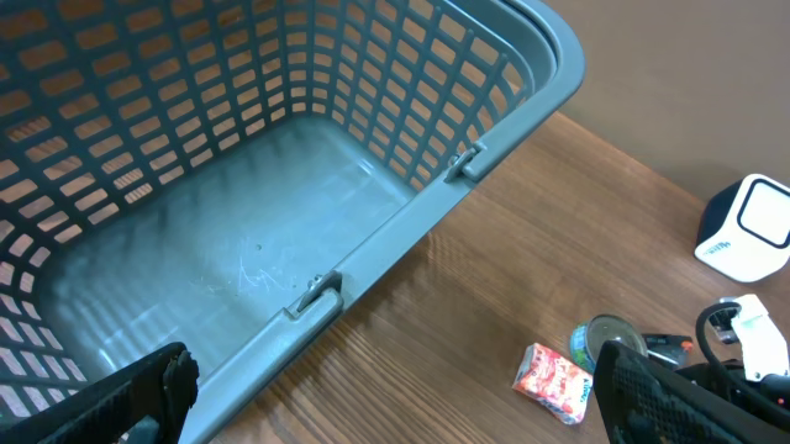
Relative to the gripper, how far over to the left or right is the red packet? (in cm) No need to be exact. 16 cm to the right.
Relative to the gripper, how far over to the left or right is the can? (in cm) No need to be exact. 24 cm to the right.
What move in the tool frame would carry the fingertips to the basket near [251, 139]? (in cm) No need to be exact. 17 cm to the left; 5 cm down; 40 cm forward.
